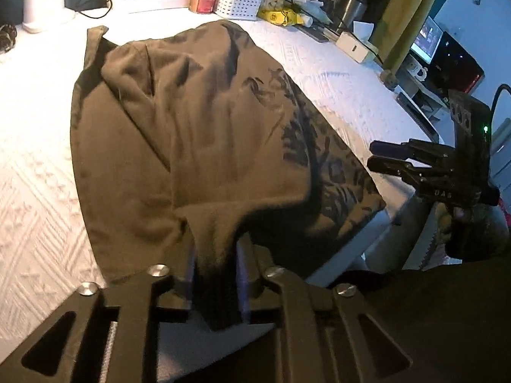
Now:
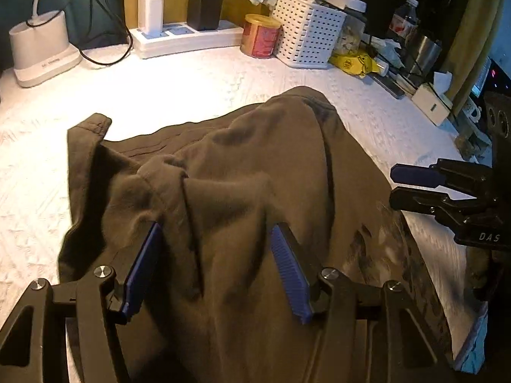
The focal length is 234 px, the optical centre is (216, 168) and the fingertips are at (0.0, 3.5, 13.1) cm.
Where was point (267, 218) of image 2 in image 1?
[189, 63]
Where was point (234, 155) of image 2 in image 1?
[175, 47]
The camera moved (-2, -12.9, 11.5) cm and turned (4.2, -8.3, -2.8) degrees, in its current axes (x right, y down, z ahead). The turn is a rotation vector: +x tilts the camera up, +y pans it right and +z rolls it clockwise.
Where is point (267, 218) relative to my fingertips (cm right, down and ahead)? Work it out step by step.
Same point in image 1: (189, 63)
Lens distortion: too large to triangulate
Depth ≈ 13.5 cm
Right of the camera = (x - centre x) · depth / focal length = (267 - 216) · 13.5 / 234 = 2.9 cm
Down from the camera = (y - centre y) · depth / focal length = (218 - 168) · 13.5 / 234 = 2.9 cm
From the fingertips = (right, down, depth) - fingertips = (2.9, 2.9, 13.5) - (0.0, 3.5, 13.1) = (2.9, -0.6, 0.4) cm
If I closed now, would that point be between the fingertips? maybe
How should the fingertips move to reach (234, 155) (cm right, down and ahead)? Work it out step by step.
Same point in image 1: (175, 47)
Lens distortion: too large to triangulate
Depth ≈ 17.1 cm
Right of the camera = (x - centre x) · depth / focal length = (234 - 216) · 17.1 / 234 = 1.3 cm
Down from the camera = (y - centre y) · depth / focal length = (155 - 168) · 17.1 / 234 = -1.0 cm
From the fingertips = (right, down, depth) - fingertips = (1.3, -1.0, 17.1) - (0.0, 3.5, 13.1) = (1.3, -4.5, 4.0) cm
If I closed now, would that point be between the fingertips? no
